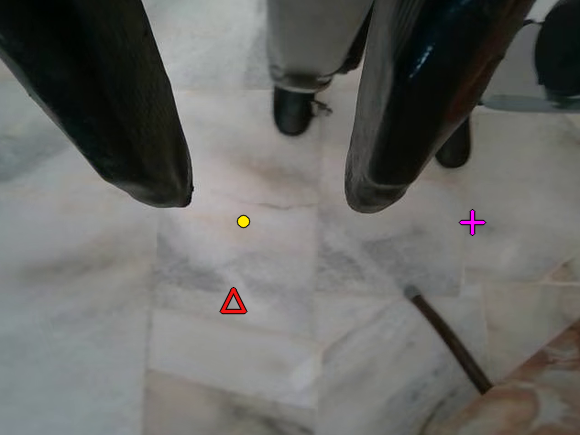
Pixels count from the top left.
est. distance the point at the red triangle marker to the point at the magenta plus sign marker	456 millimeters
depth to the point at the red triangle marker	667 millimeters
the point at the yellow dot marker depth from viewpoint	661 millimeters
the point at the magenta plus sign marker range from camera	676 millimeters
